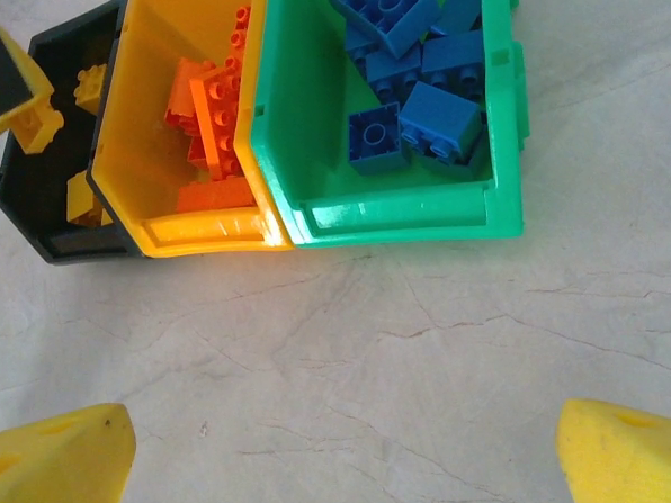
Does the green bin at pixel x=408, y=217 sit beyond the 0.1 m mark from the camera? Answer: yep
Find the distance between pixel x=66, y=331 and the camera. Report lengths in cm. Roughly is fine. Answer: 38 cm
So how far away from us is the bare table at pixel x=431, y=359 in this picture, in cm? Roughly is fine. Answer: 23 cm
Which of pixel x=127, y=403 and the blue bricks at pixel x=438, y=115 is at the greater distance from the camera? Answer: pixel x=127, y=403
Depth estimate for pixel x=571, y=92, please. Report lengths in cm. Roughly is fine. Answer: 23 cm
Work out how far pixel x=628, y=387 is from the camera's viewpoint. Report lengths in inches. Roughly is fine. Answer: 7 in
